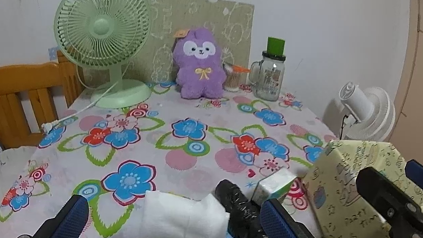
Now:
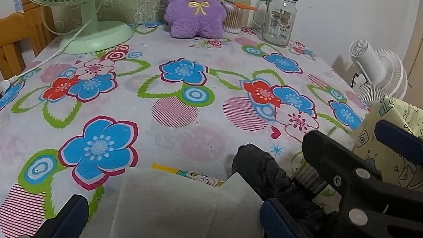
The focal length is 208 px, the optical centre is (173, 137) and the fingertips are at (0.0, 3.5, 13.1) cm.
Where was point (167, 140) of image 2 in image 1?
[175, 178]
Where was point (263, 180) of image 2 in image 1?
[229, 200]
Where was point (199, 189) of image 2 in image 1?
[190, 200]
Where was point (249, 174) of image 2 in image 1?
[222, 197]
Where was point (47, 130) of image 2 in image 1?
[91, 167]
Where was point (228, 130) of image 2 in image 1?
[216, 172]
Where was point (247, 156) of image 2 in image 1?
[222, 187]
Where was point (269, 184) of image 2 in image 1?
[231, 202]
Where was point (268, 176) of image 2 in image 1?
[232, 197]
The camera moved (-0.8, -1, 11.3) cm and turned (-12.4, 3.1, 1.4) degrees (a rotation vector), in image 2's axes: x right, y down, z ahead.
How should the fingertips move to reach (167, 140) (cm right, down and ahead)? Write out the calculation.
In image 1: (175, 178)
Lens distortion: small
With the camera's turn undone = (175, 178) rotated by (12.4, -3.1, -1.4) degrees = (164, 133)
Parallax in y = 133 - 140 = -7 px, too small to triangulate
Estimated depth ~ 21.1 cm
Right of the camera = (x - centre x) * depth / focal length = (167 - 173) * 21.1 / 208 = -0.6 cm
Down from the camera = (y - centre y) * depth / focal length = (140 - 137) * 21.1 / 208 = 0.3 cm
Offset = (right, down, depth) - fingertips = (-0.6, 0.3, 21.1) - (0.0, 3.5, 13.1) = (-0.6, -3.2, 8.0) cm
Is that point where the fingertips would close? no
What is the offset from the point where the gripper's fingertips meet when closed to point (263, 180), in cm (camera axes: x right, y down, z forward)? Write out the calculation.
In image 1: (229, 200)
Lens distortion: small
With the camera's turn undone = (229, 200) rotated by (12.4, -3.1, -1.4) degrees = (216, 152)
Parallax in x = 216 - 263 = -47 px
Pixels from centre = 216 - 173 = 43 px
Depth = (focal length * move right - pixels from centre * move ahead) / parallax = (208 * (-0.8) - 43 * 11.3) / (-47) = (-166.4 - 485.9) / (-47) = -652.3 / (-47) = 13.9 cm
Right of the camera ~ 6.6 cm
Down from the camera ~ 3.1 cm
Offset = (right, down, depth) - fingertips = (6.6, 3.1, 13.9) - (0.0, 3.5, 13.1) = (6.6, -0.4, 0.8) cm
Is that point where the fingertips would close? no
